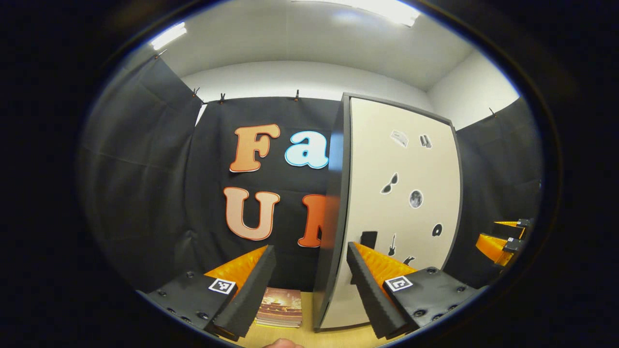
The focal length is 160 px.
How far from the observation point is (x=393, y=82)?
154.8cm

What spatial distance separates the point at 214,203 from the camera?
742 millimetres

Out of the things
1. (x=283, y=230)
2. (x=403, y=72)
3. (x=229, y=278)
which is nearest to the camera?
(x=229, y=278)

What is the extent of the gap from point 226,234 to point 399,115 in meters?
0.981

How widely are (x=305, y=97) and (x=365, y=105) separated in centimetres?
71.2

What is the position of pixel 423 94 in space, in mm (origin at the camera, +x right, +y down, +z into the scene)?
(1742, -1389, 1539)

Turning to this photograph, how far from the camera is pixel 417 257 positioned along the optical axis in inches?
10.54

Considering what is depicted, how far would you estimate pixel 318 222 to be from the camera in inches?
26.85

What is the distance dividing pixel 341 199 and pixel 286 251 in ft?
1.810

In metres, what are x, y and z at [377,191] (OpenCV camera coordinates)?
(0.147, 0.041, 0.306)

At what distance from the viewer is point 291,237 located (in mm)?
688

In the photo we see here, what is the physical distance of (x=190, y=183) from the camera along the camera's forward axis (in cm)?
69.1

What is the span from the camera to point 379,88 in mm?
1517

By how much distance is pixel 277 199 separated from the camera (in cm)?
72.9

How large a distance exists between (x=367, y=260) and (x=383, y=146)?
0.989 ft

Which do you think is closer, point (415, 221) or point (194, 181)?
point (415, 221)

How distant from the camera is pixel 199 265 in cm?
61.5

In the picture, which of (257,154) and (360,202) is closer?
(360,202)

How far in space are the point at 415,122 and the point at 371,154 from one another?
0.663ft

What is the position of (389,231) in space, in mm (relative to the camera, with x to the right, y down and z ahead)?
(177, 142, 286)

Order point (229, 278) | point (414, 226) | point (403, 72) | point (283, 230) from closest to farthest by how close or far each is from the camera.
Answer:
point (229, 278)
point (414, 226)
point (283, 230)
point (403, 72)

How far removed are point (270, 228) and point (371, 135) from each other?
0.644 meters

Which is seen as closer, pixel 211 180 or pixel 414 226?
pixel 414 226
